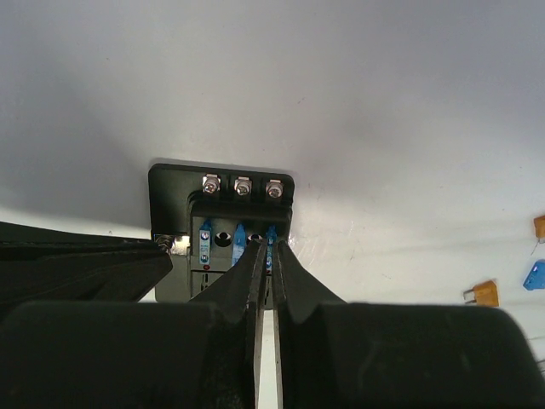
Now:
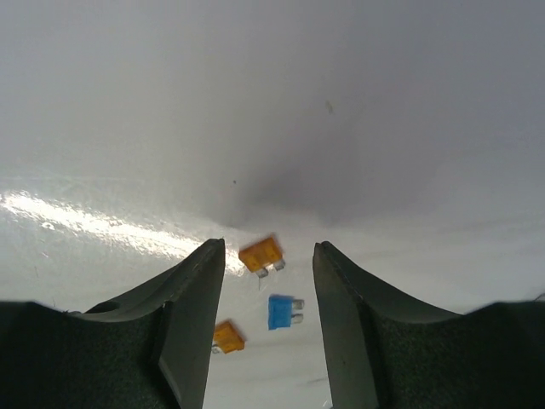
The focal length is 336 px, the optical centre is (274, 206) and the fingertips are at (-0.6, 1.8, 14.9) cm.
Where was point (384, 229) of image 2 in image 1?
out of view
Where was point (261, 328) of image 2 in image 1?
[518, 289]
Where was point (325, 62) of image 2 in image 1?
out of view
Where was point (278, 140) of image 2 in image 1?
out of view
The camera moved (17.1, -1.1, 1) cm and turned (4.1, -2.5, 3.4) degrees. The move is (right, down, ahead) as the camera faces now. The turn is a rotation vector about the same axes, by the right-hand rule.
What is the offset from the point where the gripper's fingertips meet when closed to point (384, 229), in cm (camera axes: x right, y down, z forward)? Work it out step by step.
In image 1: out of view, so can't triangulate
Depth by eye ≈ 16.4 cm
Right of the camera = (x − centre x) × depth / focal length = (384 − 274) × 16.4 / 336 = 5.4 cm
Down from the camera = (y − centre y) × depth / focal length = (229 − 206) × 16.4 / 336 = 1.1 cm
From the fingertips = (right, down, depth) − fingertips = (5.4, 1.1, 16.4) − (-0.6, 1.8, 14.9) = (6.0, -0.7, 1.5) cm
Between the fingers? no
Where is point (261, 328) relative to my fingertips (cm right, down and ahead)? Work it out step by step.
In image 1: (518, 289)
Lens distortion: small
Corrected for the turn = (518, 289) rotated by (-4.1, 2.5, -3.4) degrees = (552, 302)
Disparity in x = 552 − 261 = 291 px
Pixels from centre = 552 − 274 = 278 px
Depth = (focal length × move right − pixels from centre × move ahead) / disparity = (336 × 17.1 − 278 × 1) / 291 = (5745.6 − 278) / 291 = 5467.6 / 291 = 18.8 cm
Right of the camera = (x − centre x) × depth / focal length = (261 − 274) × 18.8 / 336 = -0.7 cm
Down from the camera = (y − centre y) × depth / focal length = (328 − 206) × 18.8 / 336 = 6.8 cm
From the fingertips = (right, down, depth) − fingertips = (-0.7, 6.8, 18.8) − (-0.6, 1.8, 14.9) = (-0.1, 5.0, 3.9) cm
Between the fingers? no
